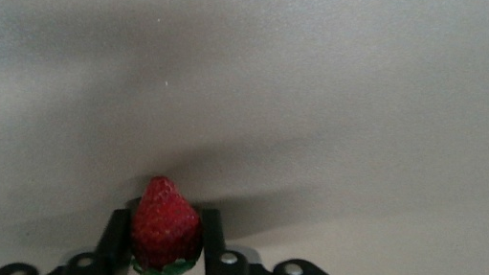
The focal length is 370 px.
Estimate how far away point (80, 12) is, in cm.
13.3
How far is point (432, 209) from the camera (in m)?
0.16
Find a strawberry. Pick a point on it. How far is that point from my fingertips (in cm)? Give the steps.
Where the fingertips would meet: at (166, 229), depth ≈ 16.4 cm
Strawberry: at (166, 232), depth ≈ 13.5 cm
Forward = object depth - fingertip depth = 13.5 - 16.4 = -2.9 cm
Right of the fingertips ≈ 0.2 cm
Down from the fingertips ≈ -0.9 cm
Distance = √(forward² + right² + down²) = √((-2.9)² + 0.2² + (-0.9)²) = 3.0 cm
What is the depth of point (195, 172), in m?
0.15
